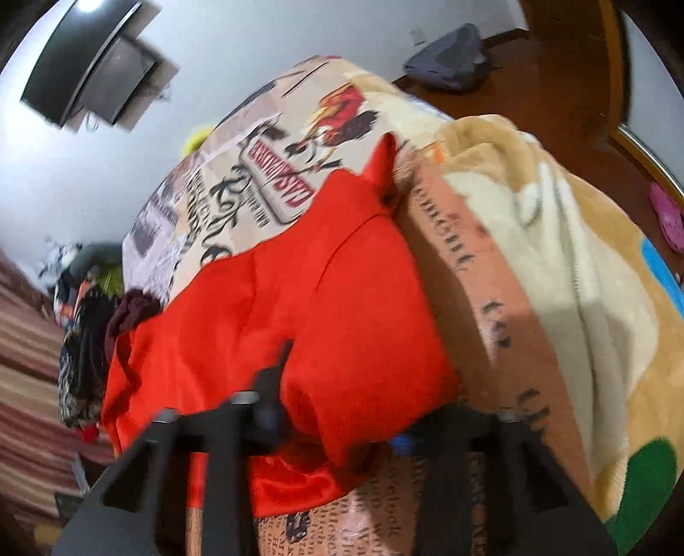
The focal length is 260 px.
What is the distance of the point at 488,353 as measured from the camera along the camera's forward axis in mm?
94

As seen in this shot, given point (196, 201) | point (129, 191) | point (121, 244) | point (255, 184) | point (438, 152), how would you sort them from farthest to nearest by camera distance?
point (121, 244), point (129, 191), point (196, 201), point (255, 184), point (438, 152)

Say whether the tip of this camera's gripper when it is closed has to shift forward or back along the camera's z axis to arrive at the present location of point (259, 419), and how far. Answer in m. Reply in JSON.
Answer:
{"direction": "back", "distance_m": 0.056}

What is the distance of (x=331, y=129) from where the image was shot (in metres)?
0.354

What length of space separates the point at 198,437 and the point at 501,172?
8.56 inches

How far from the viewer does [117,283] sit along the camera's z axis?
49.75 inches

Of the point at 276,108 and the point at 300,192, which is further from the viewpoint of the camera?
the point at 276,108

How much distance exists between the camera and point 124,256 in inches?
21.72

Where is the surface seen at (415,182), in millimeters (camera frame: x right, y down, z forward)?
(58, -72, 172)

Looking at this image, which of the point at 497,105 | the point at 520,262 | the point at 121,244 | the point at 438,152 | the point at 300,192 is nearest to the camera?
the point at 520,262

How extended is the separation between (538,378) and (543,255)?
7.1 cm

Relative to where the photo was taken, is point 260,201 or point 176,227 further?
point 176,227

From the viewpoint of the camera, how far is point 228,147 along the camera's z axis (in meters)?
0.457

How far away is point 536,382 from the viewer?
0.076m

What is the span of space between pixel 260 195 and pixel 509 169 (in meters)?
0.295

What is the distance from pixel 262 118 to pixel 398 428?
0.550 metres

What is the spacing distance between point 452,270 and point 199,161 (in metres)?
0.561

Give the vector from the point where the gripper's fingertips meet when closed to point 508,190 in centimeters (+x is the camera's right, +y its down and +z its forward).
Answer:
(11.0, -9.6, 0.4)

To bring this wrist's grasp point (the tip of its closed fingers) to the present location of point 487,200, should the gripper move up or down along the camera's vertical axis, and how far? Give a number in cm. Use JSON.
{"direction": "up", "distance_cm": 8.5}

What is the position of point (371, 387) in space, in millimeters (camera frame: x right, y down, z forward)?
(11, 31, 74)

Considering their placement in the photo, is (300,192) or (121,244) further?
(121,244)

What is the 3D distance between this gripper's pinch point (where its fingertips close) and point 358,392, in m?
0.055

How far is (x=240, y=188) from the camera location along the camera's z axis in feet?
1.346

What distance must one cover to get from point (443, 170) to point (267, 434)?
18.2 centimetres

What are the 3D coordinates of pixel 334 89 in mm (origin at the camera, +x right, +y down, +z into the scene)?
(1, -358, 392)

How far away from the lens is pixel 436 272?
0.421ft

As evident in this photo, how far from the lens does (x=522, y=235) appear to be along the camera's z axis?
0.378 ft
